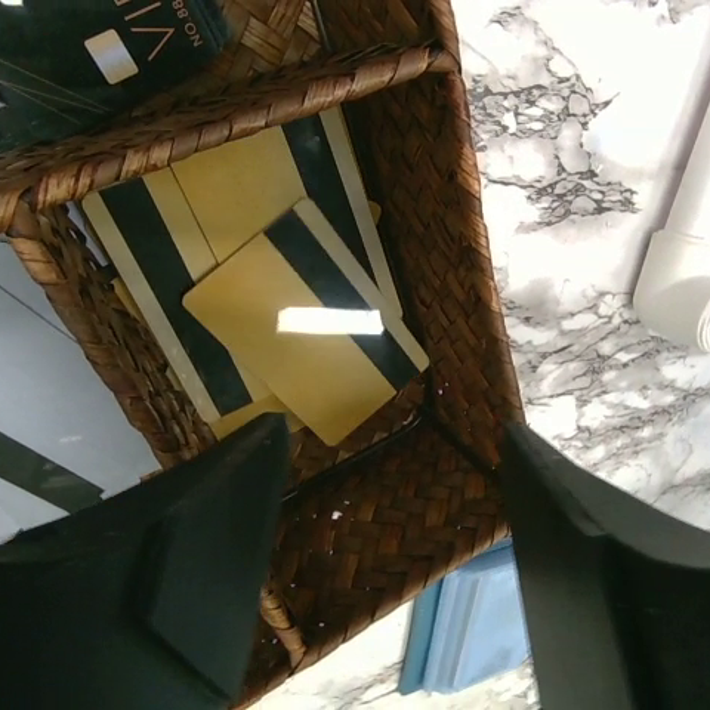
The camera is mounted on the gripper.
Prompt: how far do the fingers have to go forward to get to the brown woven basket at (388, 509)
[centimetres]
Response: Still 1.8 cm.

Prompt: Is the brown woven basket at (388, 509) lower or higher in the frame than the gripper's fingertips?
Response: The brown woven basket at (388, 509) is lower in the frame.

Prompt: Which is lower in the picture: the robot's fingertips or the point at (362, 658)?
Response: The point at (362, 658) is lower in the picture.

